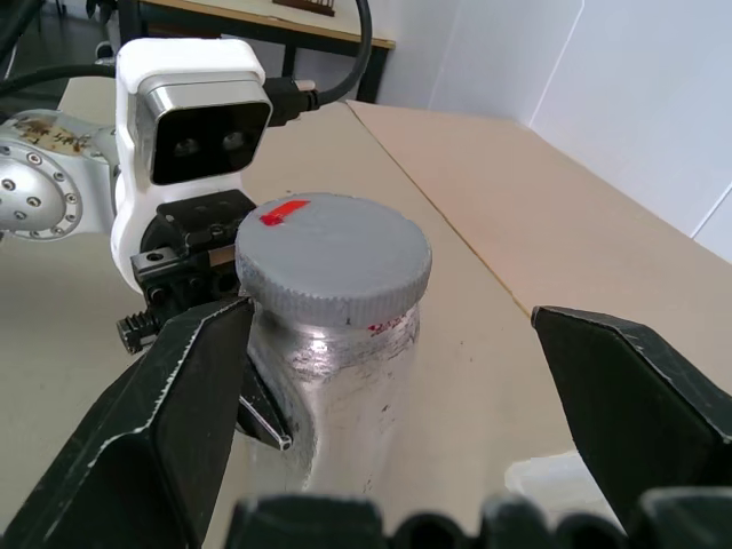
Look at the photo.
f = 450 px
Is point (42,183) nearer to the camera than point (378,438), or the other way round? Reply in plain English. Comparing point (378,438) with point (42,183), the nearer to the camera is point (378,438).
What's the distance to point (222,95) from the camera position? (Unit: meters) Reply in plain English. From where the picture was taken, point (222,95) is about 0.147 metres away.
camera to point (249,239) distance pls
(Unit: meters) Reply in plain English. The camera's distance to point (249,239) comes out to 0.119 metres.
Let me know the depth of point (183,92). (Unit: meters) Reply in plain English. The camera is separated from point (183,92) by 0.141 metres.
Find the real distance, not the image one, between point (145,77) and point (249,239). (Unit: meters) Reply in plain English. The distance of point (145,77) from point (249,239) is about 0.069 metres.
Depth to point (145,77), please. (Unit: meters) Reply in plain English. From the lens, point (145,77) is about 0.141 metres away.
